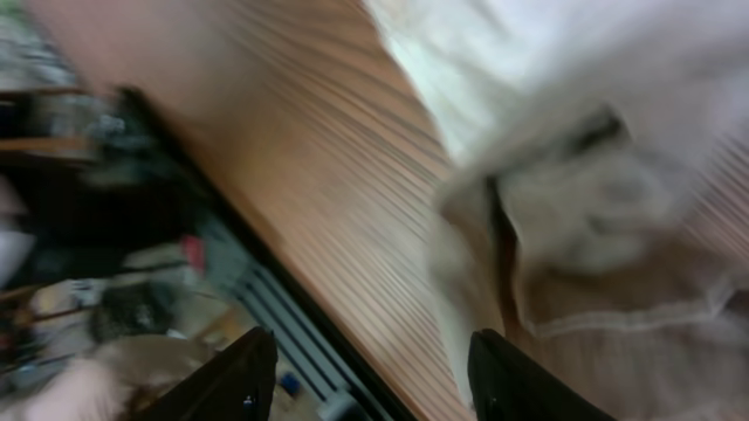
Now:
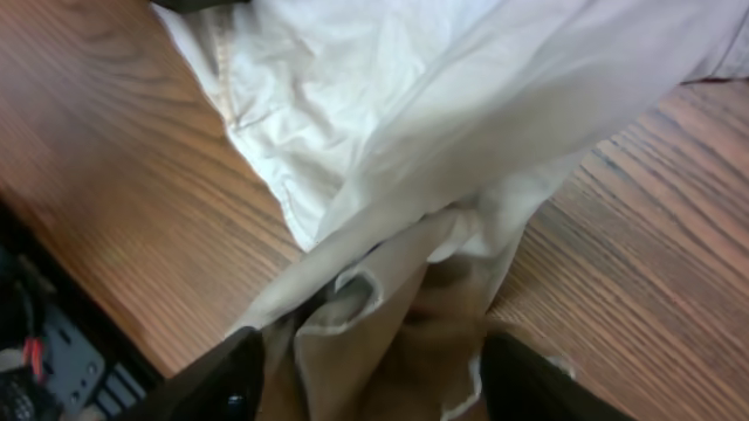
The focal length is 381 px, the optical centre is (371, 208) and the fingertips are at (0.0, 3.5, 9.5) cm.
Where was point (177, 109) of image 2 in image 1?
[331, 23]
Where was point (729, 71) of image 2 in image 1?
out of view
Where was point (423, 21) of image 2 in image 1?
out of view
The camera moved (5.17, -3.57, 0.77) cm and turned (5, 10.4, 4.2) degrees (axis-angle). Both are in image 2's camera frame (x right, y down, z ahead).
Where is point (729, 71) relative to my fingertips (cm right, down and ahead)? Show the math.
In image 1: out of view, so can't triangulate
Estimated depth ≈ 16.8 cm
Right of the camera ≈ 16.0 cm
Down from the camera ≈ -6.1 cm
Offset = (right, down, depth) - fingertips = (16.0, -6.1, 16.8) - (0.0, 3.5, 9.5) = (16.0, -9.6, 7.3) cm
Between the fingers? no
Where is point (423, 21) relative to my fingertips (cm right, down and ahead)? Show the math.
In image 1: out of view, so can't triangulate
Estimated depth ≈ 19.9 cm
Right of the camera = (x - centre x) × depth / focal length = (423 - 371) × 19.9 / 381 = 2.7 cm
Down from the camera = (y - centre y) × depth / focal length = (21 - 208) × 19.9 / 381 = -9.8 cm
Offset = (right, down, depth) - fingertips = (2.7, -9.8, 19.9) - (0.0, 3.5, 9.5) = (2.7, -13.3, 10.4) cm
Between the fingers? no
